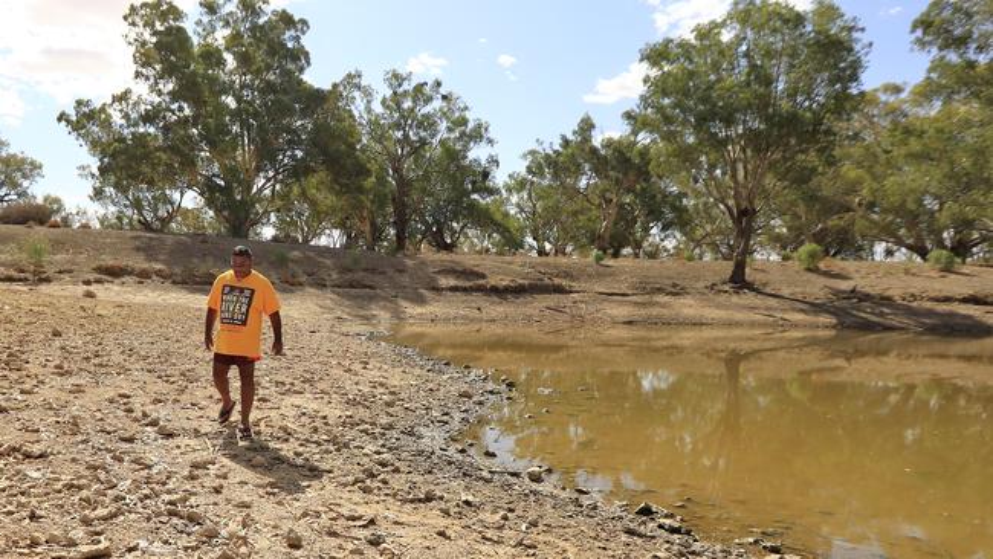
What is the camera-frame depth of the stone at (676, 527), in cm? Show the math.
Edges: (657, 527), (690, 529)
Real span across the line of sight ≈ 29.5 cm
Apparent span = √((690 - 657)² + (529 - 527)²) = 33 px
Focal length ≈ 690 px
Depth = focal length × real span / apparent span = 690 × 29.5 / 33 = 616.8 cm
